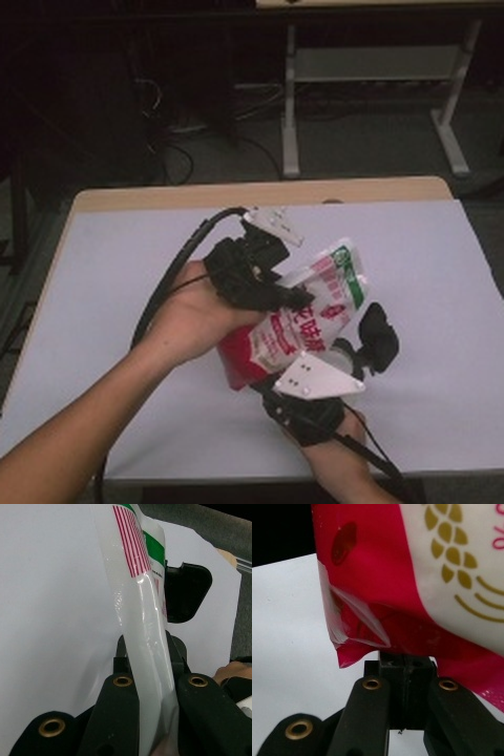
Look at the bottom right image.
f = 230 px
Query: Using depth, how far is the pouch at (x=466, y=583) from the spot at (x=252, y=587)?
Result: The pouch at (x=466, y=583) and the spot at (x=252, y=587) are 34.1 cm apart.
Query: Let me know the depth of the pouch at (x=466, y=583).
Result: The z-distance from the camera to the pouch at (x=466, y=583) is 6.1 cm.
Query: Which is the far one, the spot at (x=288, y=615) or the spot at (x=346, y=532)?
Result: In this photo, of the spot at (x=288, y=615) and the spot at (x=346, y=532), the more distant one is the spot at (x=288, y=615).
